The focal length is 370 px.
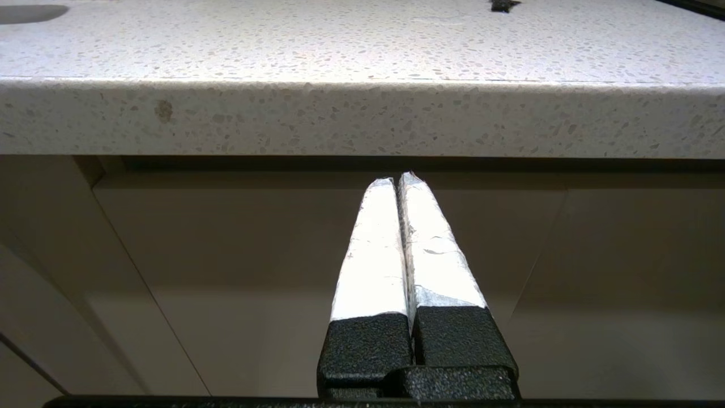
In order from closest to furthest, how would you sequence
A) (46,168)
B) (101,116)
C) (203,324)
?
(101,116)
(46,168)
(203,324)

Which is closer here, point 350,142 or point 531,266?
point 350,142

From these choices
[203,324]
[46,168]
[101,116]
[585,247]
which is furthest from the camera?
[203,324]

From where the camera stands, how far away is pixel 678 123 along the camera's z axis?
0.581ft

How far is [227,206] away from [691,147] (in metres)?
0.256

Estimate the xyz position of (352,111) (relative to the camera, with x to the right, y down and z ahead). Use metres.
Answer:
(-0.004, -0.045, 0.172)

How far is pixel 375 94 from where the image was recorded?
16.8cm

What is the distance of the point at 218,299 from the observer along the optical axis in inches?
11.15

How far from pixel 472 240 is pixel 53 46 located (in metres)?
0.272

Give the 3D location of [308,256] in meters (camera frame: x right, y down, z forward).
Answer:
(-0.038, 0.033, 0.258)

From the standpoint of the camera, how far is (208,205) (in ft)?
0.748

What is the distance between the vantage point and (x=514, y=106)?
0.565 feet

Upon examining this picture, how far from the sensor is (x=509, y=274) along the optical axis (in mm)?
269

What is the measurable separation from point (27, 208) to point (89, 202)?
37mm

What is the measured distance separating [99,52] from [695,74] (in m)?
0.305

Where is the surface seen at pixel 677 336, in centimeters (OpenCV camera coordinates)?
(27.6, 11.2, 31.9)

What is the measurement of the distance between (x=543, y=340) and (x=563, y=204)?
0.153 m

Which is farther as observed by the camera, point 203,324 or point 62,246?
point 203,324

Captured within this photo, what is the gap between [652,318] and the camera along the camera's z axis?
30.3 centimetres

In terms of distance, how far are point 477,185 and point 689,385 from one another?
360 mm

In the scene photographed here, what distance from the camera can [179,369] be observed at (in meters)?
0.346

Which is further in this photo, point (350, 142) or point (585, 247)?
point (585, 247)

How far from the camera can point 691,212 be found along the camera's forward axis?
0.769ft
